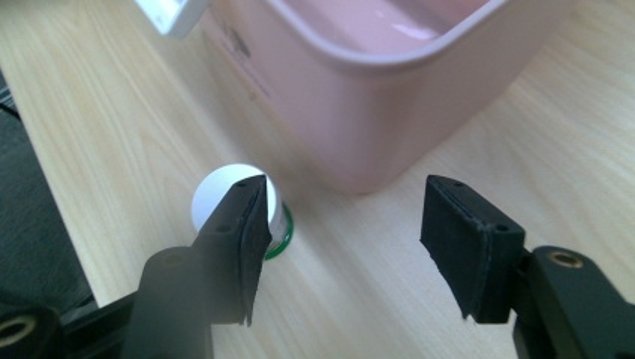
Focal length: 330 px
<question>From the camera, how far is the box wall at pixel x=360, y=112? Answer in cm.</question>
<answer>It's 11.2 centimeters away.</answer>
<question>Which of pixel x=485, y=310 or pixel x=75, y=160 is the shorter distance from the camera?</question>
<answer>Pixel x=485, y=310, it seems.</answer>
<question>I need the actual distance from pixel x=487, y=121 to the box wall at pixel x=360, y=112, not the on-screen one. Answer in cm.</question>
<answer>Looks like 14.1 centimeters.</answer>
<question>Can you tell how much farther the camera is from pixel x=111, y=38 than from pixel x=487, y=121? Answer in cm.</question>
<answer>Close to 5.4 centimeters.</answer>
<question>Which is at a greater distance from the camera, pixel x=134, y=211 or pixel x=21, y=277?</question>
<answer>Pixel x=21, y=277 is deeper.</answer>
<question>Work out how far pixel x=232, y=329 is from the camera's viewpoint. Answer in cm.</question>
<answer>Maybe 18.0 centimeters.</answer>
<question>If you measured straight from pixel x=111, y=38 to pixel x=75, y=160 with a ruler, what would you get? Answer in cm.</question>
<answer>Somewhere around 11.1 centimeters.</answer>
